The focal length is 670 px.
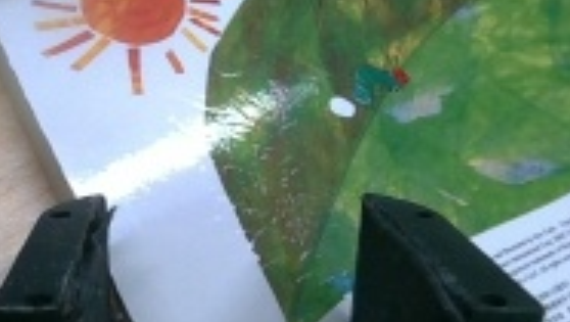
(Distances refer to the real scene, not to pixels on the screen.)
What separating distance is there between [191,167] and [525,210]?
0.206ft

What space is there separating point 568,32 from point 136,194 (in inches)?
4.86

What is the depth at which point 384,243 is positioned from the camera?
90 millimetres

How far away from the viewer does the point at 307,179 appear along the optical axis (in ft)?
0.390

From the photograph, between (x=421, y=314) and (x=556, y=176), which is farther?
(x=556, y=176)

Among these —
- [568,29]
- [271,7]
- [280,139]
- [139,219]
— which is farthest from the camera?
[568,29]

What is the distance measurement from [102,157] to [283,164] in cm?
3.2

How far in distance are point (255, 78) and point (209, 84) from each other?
0.010 m

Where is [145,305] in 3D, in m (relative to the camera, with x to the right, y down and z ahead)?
(-0.020, 0.021, 0.093)

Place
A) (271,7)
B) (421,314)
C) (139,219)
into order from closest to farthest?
(421,314), (139,219), (271,7)

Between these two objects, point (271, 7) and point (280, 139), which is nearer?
point (280, 139)

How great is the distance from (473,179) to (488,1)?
0.064 metres

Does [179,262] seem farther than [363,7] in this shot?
No

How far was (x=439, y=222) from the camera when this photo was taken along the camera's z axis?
9.2 cm

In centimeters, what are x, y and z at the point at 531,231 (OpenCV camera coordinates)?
(4.3, 1.3, 12.8)

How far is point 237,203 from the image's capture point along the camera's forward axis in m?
0.110

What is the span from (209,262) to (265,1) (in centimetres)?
7.5

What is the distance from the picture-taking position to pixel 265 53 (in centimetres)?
14.1

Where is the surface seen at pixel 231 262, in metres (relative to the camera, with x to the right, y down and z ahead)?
(-0.008, 0.015, 0.101)

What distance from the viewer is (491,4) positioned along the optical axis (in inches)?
7.02

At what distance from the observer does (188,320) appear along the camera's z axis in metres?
0.094

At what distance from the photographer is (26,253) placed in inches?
3.01

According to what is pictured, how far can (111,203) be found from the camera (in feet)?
0.334
